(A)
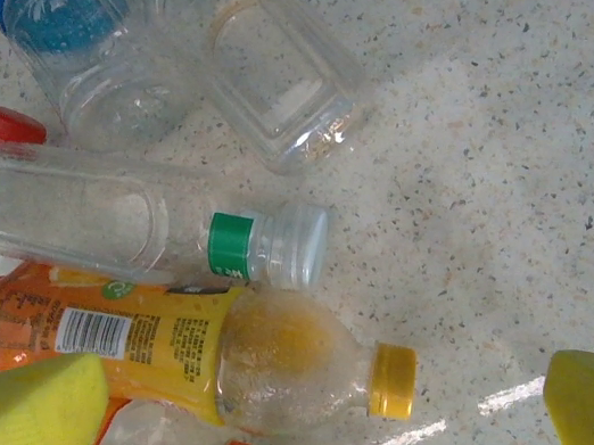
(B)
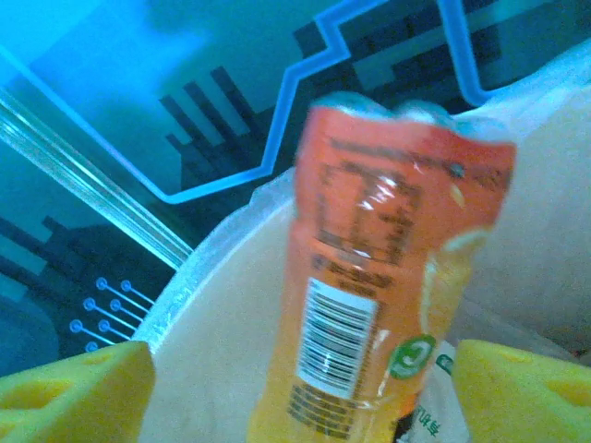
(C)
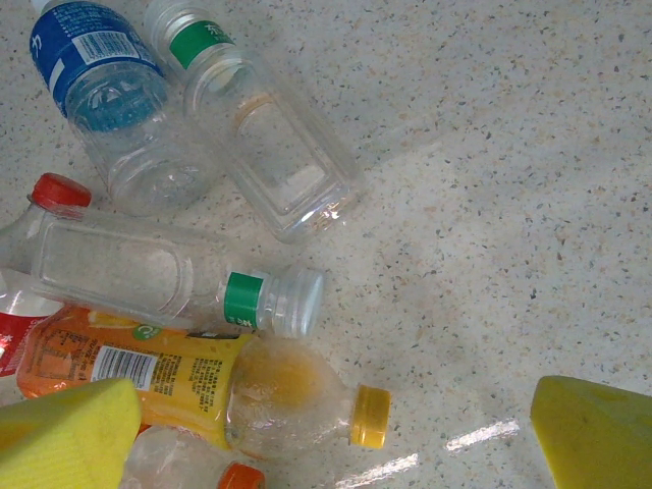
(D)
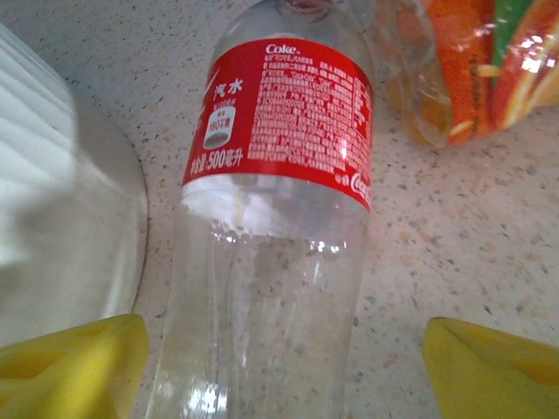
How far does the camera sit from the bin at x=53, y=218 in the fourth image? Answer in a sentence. Seen from the camera, the bin at x=53, y=218 in the fourth image lies at a depth of 114 millimeters.
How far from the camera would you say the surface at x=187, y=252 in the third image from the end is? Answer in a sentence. The surface at x=187, y=252 in the third image from the end lies at roughly 708 millimeters from the camera.
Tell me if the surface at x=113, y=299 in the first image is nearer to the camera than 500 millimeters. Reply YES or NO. YES
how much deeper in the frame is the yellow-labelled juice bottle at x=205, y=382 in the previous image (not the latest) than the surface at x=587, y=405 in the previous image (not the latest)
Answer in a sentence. From the viewpoint, the yellow-labelled juice bottle at x=205, y=382 in the previous image (not the latest) is farther than the surface at x=587, y=405 in the previous image (not the latest) by approximately 127 millimeters.
